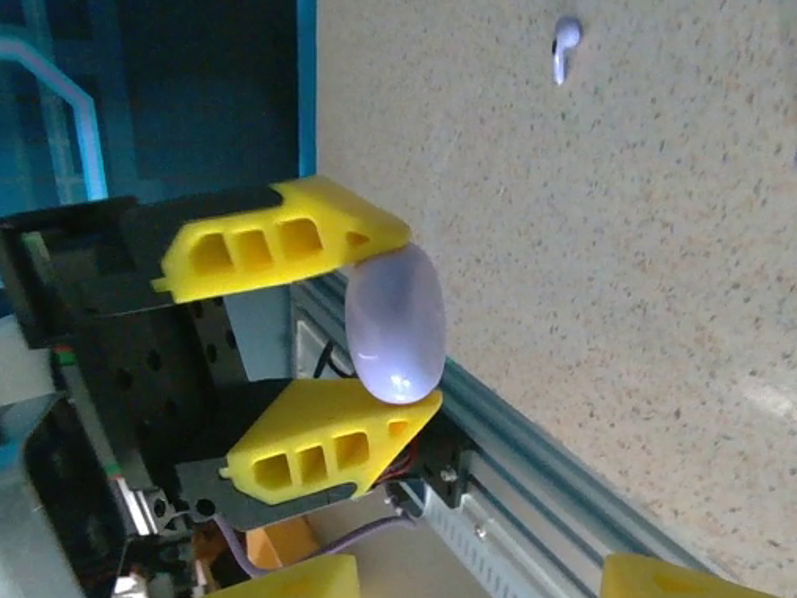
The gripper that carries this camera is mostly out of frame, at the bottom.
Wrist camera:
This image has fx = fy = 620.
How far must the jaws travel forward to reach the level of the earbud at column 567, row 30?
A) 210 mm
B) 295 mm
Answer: B) 295 mm
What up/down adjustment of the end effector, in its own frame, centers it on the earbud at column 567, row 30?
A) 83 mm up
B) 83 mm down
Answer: A) 83 mm up
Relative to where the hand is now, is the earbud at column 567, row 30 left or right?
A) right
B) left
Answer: A) right
